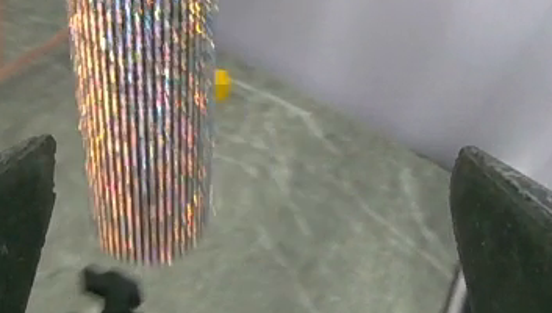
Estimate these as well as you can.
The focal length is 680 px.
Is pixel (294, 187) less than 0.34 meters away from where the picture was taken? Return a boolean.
False
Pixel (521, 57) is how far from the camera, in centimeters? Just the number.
70.6
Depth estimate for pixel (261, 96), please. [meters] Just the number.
0.782
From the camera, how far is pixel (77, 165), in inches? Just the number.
24.9
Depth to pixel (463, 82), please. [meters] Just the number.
0.751
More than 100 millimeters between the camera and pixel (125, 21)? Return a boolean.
True
